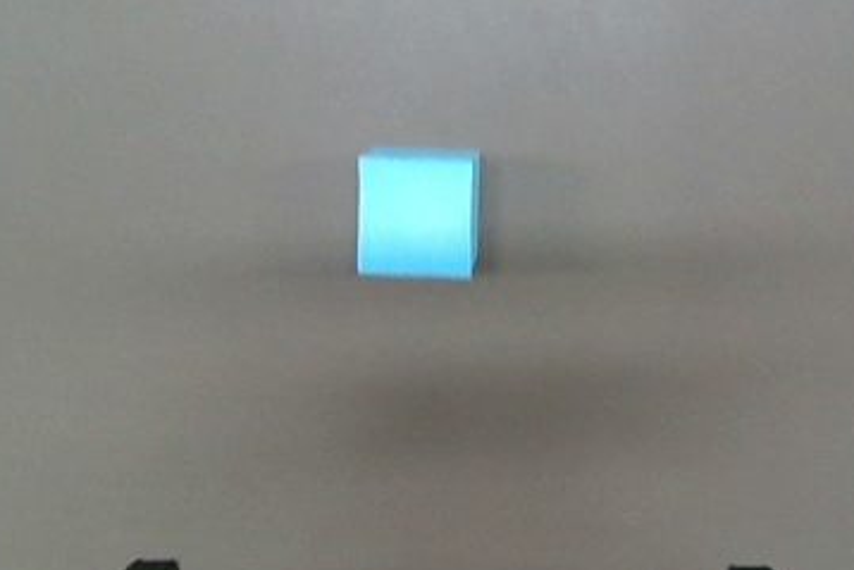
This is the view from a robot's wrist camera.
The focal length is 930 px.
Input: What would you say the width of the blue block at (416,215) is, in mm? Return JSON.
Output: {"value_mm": 61}
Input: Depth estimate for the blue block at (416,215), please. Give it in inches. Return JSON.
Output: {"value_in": 18.5}
